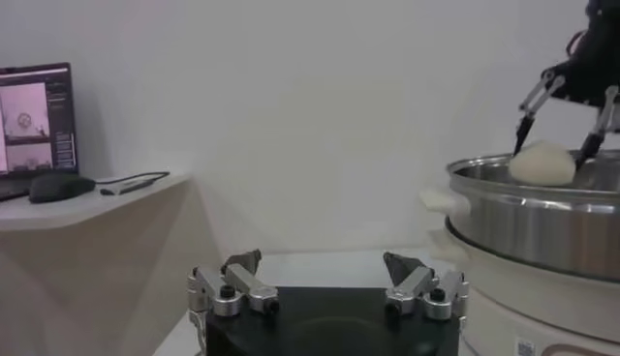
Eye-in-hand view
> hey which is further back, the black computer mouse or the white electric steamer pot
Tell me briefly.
The more distant is the black computer mouse.
